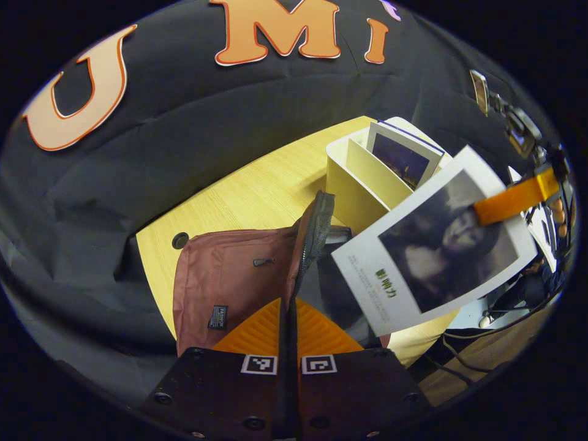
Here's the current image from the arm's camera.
What distance separates the schoolbag seen at (224, 275) from the camera (cm)? Number only.
31.7

The spot at (188, 193): more than 100 centimetres from the lens or not? (yes/no)
no

What is the depth value of the spot at (162, 240) (cm)? Number only.
47.0

What is the depth value of the spot at (225, 83) (cm)? Number only.
32.0

